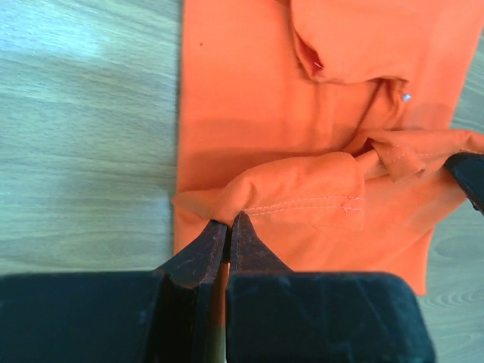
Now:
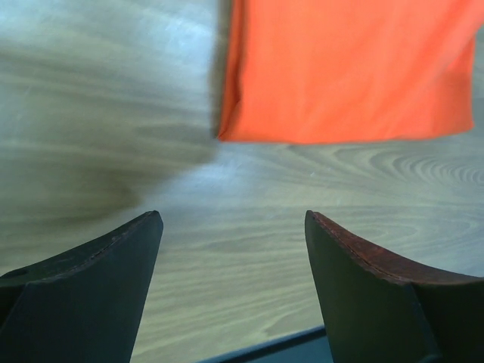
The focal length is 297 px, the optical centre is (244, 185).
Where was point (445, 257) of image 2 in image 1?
out of view
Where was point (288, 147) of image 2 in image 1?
hidden
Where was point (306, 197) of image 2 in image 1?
hidden
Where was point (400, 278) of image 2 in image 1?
on the gripper
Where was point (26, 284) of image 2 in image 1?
on the gripper
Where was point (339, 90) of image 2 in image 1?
hidden
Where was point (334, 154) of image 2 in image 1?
hidden
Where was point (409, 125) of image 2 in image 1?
hidden
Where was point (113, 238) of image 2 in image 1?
on the gripper
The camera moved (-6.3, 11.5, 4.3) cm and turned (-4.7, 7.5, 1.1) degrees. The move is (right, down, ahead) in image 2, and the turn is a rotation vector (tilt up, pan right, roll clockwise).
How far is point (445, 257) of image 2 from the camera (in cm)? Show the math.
Match in image 1: out of view, so can't triangulate
Depth by eye ~ 42.2 cm
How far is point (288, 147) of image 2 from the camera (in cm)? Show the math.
Match in image 1: hidden, so can't triangulate
Depth by eye ~ 19.8 cm
